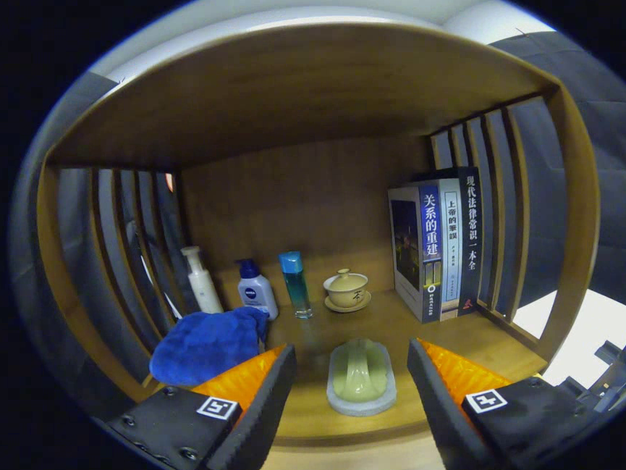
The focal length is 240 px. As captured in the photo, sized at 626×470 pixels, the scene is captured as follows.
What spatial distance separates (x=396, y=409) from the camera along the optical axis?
158 millimetres

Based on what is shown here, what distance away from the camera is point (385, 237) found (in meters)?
0.433

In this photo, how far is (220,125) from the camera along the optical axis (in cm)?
24.3

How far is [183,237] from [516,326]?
561 millimetres

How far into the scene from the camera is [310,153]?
0.408 meters

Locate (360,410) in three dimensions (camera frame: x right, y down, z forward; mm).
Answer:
(35, 181, 153)

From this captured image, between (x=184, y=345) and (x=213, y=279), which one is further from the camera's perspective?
(x=213, y=279)

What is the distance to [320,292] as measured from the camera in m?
0.450

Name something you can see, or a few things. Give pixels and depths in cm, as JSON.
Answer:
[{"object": "crumpled blue cloth", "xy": [208, 345], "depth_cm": 25.0}, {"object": "saucer", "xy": [348, 307], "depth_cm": 37.7}, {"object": "white dish", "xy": [362, 408], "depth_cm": 15.5}, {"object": "blue cap", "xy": [247, 269], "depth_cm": 37.8}, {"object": "slim teal bottle", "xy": [295, 284], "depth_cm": 37.7}, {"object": "white pump bottle", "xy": [201, 280], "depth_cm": 37.4}]

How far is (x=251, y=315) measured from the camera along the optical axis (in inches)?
12.22

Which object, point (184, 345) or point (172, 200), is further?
point (172, 200)

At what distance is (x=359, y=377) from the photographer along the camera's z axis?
176 mm

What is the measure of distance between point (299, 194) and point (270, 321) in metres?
0.265

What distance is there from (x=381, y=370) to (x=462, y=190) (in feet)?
0.869

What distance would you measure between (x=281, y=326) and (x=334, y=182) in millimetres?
302

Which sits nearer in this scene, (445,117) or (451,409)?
(451,409)

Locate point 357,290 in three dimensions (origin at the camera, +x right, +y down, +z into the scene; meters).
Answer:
(0.069, 0.102, 0.364)

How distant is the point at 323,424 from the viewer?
0.157m
